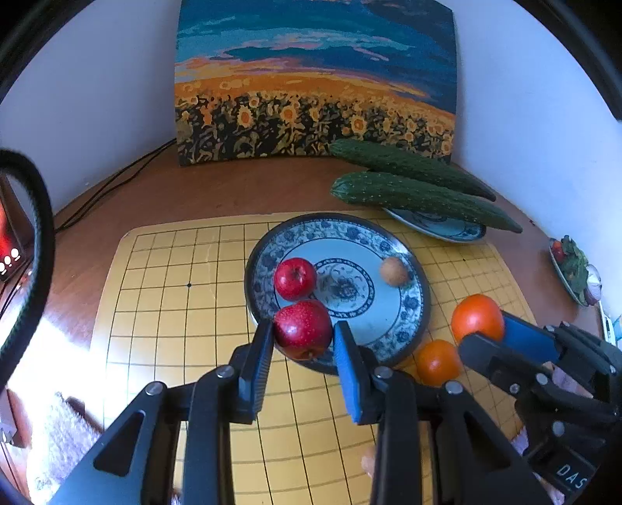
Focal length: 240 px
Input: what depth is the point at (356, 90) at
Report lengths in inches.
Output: 11.2 inches.
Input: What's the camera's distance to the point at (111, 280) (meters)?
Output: 0.170 meters.
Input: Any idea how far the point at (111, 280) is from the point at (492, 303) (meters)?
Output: 0.288 meters.
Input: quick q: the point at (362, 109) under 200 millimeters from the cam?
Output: No.
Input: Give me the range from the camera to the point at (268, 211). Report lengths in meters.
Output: 0.248 meters.
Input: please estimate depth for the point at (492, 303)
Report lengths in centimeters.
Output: 9.4 centimeters.
